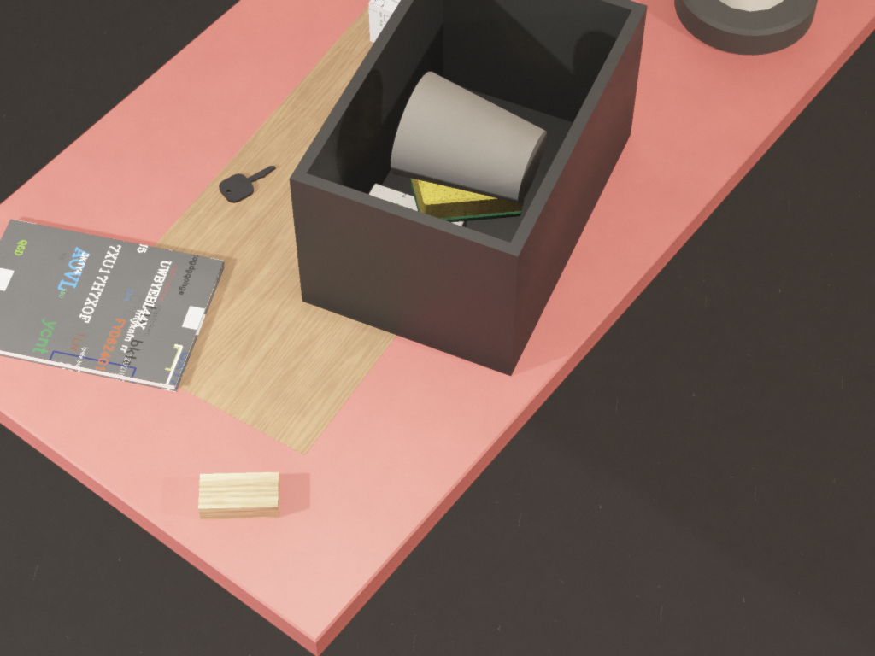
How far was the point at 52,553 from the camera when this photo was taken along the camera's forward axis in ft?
7.320

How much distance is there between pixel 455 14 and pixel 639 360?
813 mm

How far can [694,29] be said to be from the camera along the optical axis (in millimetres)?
1799

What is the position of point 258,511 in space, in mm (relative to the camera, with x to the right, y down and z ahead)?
(-145, 149, 1490)

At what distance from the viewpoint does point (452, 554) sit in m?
2.230

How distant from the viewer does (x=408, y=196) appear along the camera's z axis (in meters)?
1.596

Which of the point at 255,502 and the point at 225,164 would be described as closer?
the point at 255,502

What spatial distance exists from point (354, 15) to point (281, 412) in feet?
1.544

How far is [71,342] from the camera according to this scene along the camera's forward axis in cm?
158.8

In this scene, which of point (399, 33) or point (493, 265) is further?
point (399, 33)

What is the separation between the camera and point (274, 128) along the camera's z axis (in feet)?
5.715

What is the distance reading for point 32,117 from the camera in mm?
2637

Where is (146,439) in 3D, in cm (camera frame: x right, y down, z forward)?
(-24.5, 9.4, 154.3)

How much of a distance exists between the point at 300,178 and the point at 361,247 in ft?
0.262

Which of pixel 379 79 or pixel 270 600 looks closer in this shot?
pixel 270 600

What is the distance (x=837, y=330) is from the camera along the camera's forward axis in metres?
2.421

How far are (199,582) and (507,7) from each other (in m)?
0.885

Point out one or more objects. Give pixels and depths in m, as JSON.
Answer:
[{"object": "block", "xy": [239, 495], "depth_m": 1.491}, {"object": "key", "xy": [241, 185], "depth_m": 1.697}]
